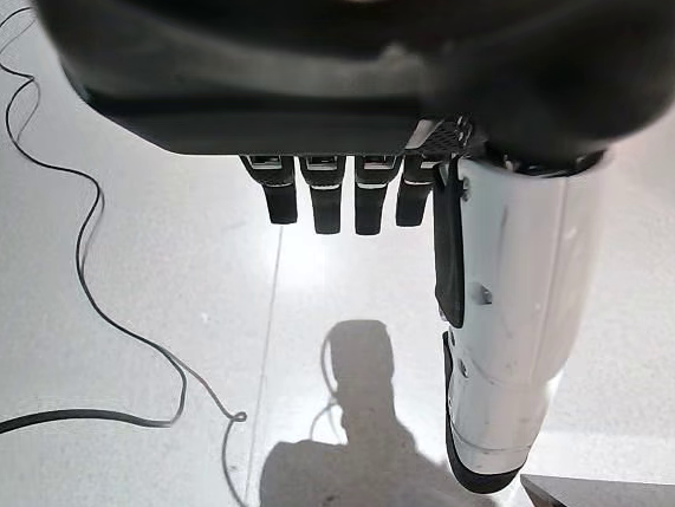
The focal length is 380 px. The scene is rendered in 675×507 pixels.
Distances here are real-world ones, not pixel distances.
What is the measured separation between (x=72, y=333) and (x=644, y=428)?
76.7 cm

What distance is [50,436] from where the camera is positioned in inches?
19.09

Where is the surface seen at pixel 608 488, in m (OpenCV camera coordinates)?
(0.317, 0.276, 0.429)

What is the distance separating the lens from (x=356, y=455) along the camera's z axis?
46.0 centimetres

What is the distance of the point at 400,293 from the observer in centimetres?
55.3

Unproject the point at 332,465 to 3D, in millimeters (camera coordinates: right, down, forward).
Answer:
(-6, 256, 457)

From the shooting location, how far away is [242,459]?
464 mm

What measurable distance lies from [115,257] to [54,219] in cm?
13.6

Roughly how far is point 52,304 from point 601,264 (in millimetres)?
813

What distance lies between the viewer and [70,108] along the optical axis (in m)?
0.750

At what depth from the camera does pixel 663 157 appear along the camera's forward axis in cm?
63.6

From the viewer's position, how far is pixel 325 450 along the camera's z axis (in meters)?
0.464

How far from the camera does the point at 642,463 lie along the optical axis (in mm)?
439

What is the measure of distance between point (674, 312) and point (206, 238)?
0.697 meters

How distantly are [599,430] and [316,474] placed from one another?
35.4 cm

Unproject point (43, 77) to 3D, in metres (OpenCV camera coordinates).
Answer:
(-0.594, -0.356, 0.793)

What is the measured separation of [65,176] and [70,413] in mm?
401

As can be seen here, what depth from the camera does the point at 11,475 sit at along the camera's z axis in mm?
466
